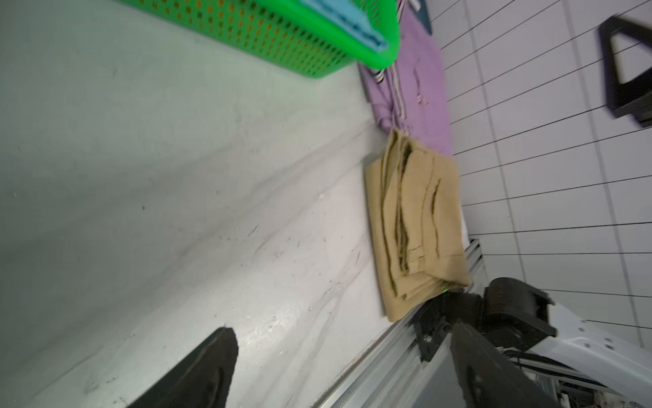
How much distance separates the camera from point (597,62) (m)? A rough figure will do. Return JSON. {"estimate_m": 0.46}
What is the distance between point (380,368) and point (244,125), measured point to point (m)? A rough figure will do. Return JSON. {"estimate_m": 0.32}
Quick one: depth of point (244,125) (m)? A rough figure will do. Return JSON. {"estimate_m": 0.21}
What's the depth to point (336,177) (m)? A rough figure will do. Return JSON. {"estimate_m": 0.29}
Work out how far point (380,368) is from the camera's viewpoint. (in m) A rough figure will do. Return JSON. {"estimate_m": 0.30}
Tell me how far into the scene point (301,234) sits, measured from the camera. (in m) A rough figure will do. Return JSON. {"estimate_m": 0.24}
